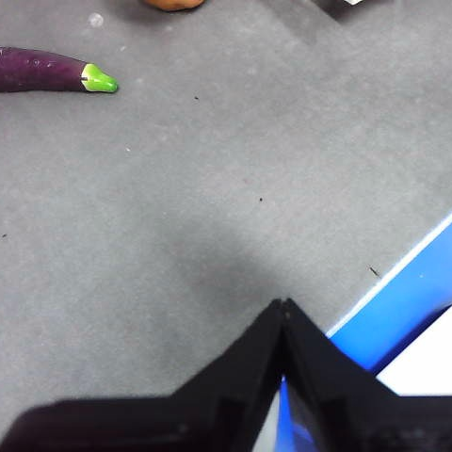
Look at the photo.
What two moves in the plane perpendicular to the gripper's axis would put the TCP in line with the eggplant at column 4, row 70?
10.7 in to the left, then 2.7 in up

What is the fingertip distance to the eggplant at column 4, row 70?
17.3 in

